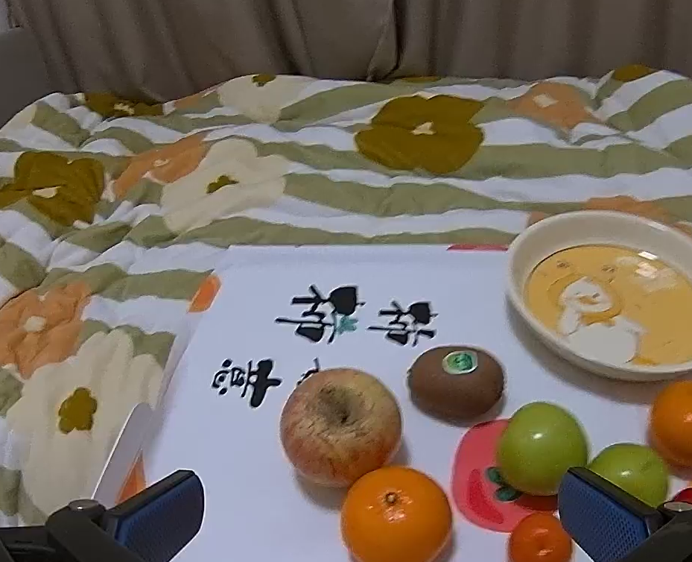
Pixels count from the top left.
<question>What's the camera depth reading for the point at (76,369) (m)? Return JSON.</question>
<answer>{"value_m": 0.732}</answer>
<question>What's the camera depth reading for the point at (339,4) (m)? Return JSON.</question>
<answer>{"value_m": 1.224}</answer>
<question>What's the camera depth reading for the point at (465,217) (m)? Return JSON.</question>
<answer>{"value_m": 0.874}</answer>
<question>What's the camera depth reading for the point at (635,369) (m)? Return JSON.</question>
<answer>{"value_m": 0.332}</answer>
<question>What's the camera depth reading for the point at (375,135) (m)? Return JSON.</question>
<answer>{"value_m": 1.115}</answer>
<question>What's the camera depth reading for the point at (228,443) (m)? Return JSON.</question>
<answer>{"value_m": 0.373}</answer>
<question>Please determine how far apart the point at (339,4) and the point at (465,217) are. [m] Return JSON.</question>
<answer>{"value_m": 0.700}</answer>
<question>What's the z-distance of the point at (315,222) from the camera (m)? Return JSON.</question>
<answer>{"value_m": 0.932}</answer>
